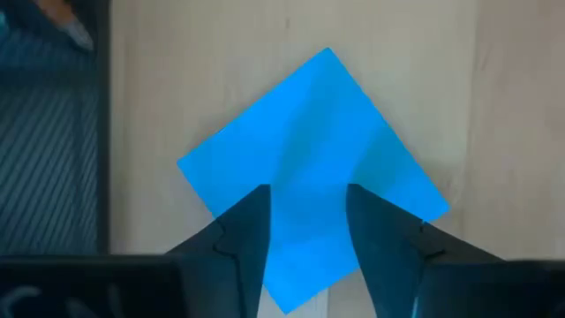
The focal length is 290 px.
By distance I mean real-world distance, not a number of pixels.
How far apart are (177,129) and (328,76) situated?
59mm

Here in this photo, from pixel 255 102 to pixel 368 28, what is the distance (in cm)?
4.5

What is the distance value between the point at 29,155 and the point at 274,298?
118 millimetres

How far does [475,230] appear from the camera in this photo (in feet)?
0.32

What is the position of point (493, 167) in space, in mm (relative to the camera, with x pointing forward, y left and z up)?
(93, -70, -3)

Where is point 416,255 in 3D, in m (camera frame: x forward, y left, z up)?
(0.060, -0.029, -0.020)

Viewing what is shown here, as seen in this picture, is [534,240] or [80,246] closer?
[534,240]

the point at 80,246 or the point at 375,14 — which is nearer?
the point at 375,14

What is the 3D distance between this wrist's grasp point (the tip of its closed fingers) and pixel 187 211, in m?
0.05

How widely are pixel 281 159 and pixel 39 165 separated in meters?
0.10

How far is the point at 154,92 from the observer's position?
4.31 inches

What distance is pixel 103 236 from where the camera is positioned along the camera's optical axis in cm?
11.9

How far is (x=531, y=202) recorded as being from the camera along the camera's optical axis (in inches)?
3.64

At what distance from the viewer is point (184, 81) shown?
0.11m

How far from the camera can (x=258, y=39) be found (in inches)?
3.99

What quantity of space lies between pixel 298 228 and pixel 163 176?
0.182ft

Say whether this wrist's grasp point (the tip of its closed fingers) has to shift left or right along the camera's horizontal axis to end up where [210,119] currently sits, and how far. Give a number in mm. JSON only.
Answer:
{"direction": "left", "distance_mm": 37}

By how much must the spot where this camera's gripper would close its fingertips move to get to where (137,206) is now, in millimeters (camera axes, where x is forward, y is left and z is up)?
(5, 69, 0)

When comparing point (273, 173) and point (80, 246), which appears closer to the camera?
point (273, 173)

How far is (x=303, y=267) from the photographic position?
10.3 centimetres

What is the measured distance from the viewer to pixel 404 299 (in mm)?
65

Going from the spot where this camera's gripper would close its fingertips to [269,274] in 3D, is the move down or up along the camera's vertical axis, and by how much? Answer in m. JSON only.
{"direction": "down", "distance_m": 0.024}

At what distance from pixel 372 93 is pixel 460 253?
5.7cm

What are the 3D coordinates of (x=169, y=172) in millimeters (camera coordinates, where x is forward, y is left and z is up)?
(110, 43, -5)

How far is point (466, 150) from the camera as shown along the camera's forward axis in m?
0.09
